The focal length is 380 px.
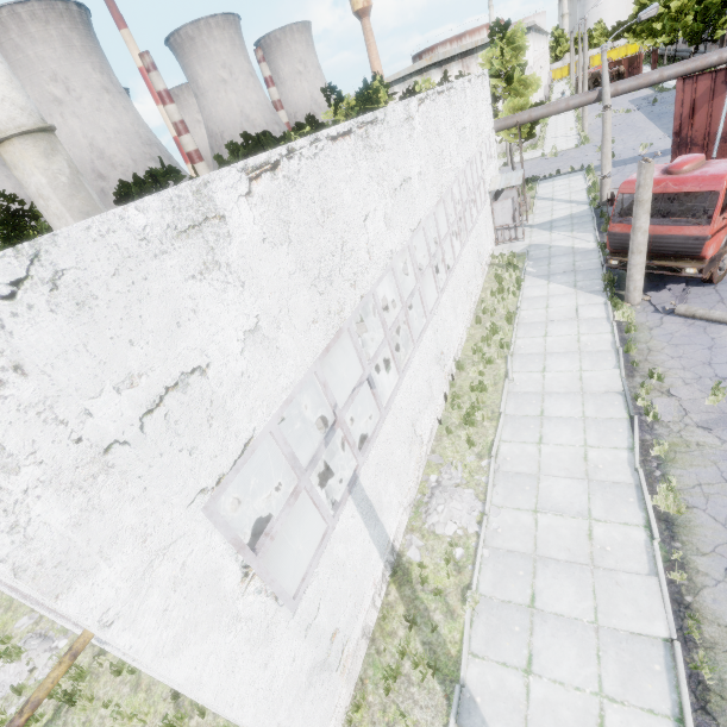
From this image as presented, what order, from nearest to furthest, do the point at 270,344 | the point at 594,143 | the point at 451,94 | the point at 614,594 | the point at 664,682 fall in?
the point at 270,344 < the point at 664,682 < the point at 614,594 < the point at 451,94 < the point at 594,143

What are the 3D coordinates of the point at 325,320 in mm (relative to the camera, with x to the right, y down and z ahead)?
(-619, -696, 6223)

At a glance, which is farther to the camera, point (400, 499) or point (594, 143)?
point (594, 143)

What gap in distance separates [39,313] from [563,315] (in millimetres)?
14701

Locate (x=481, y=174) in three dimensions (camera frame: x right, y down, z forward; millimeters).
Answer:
(5756, -9233, 18695)

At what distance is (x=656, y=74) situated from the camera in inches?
742

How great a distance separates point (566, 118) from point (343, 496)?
59.5m

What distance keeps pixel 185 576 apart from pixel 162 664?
758mm

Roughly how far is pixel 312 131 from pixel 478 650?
99.6 feet

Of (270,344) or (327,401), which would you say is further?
(327,401)

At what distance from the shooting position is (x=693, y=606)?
20.1ft

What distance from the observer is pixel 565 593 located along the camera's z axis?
6829mm

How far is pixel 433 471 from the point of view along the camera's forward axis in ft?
32.7

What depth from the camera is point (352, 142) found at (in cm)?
721

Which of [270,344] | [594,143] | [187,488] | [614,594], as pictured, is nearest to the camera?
[187,488]

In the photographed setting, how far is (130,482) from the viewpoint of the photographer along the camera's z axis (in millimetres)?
3410

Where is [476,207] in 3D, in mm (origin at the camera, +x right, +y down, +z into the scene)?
(5162, -7108, 17445)

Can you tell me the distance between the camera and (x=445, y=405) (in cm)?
1166

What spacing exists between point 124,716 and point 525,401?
11.7 metres

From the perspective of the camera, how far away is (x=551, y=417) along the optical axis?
403 inches

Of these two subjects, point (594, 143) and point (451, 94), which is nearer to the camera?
point (451, 94)

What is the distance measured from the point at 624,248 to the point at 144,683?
17.8 metres

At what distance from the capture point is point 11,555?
268 cm
